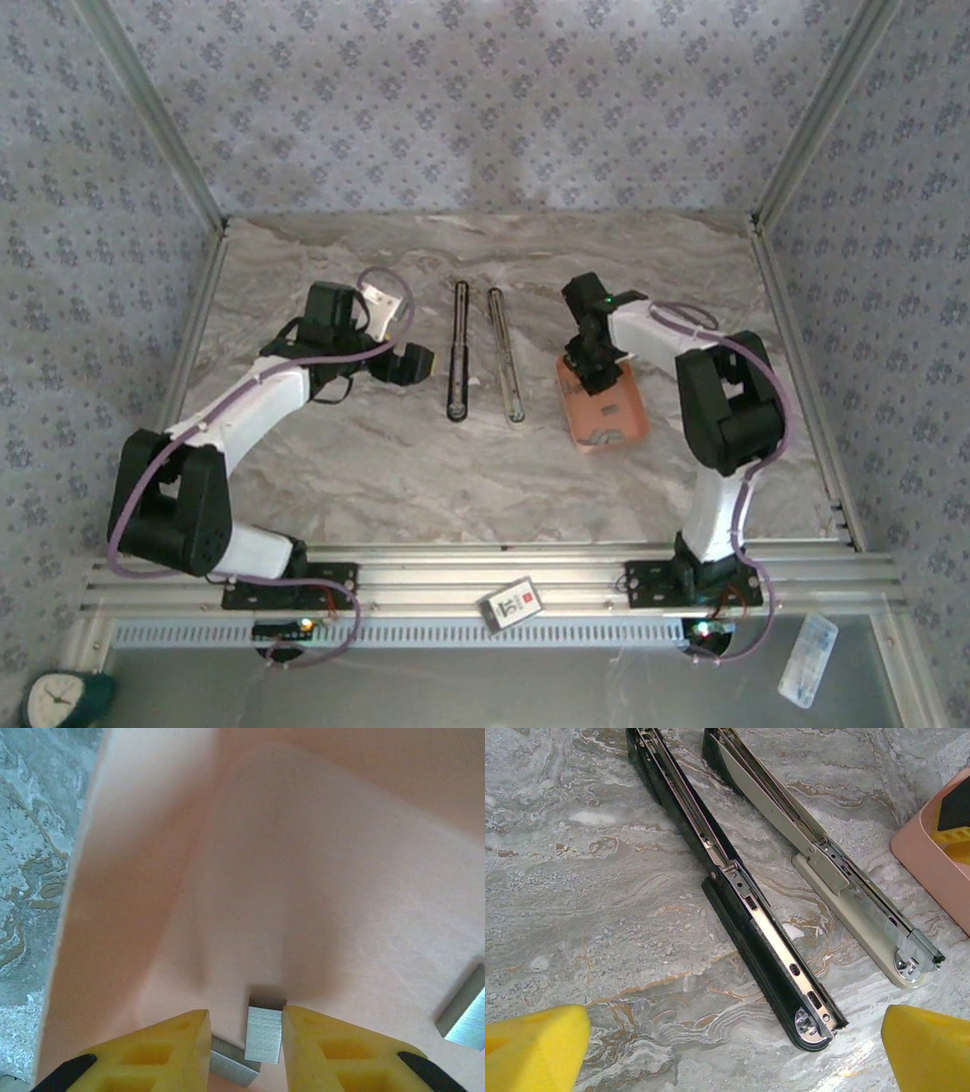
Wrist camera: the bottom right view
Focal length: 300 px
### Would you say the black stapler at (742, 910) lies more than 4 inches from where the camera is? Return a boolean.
true

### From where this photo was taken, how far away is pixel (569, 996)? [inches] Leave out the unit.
7.4

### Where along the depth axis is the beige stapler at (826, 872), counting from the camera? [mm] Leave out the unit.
248

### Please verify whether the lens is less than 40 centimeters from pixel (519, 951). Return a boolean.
true

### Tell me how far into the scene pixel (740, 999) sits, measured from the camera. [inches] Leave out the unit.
8.5

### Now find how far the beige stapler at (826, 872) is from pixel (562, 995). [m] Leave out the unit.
0.214

